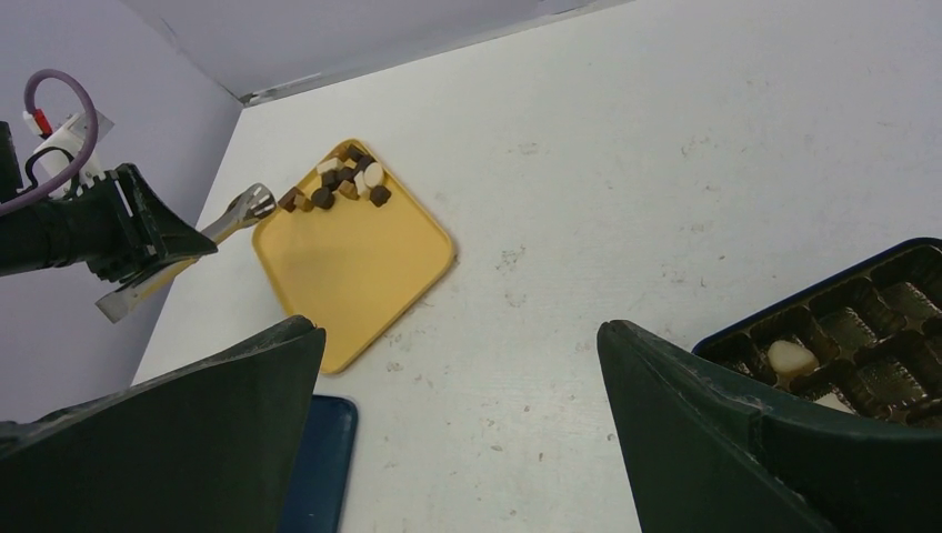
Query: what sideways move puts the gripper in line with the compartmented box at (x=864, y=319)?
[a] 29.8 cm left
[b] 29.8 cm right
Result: [b]
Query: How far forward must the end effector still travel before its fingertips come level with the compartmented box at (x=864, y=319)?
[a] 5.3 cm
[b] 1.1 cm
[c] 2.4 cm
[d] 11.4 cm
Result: [d]
